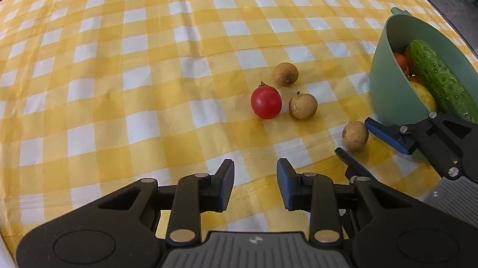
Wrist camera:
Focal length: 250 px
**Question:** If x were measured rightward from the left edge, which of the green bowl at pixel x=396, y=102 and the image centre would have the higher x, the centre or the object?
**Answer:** the object

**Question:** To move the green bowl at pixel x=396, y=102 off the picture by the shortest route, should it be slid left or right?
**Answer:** right

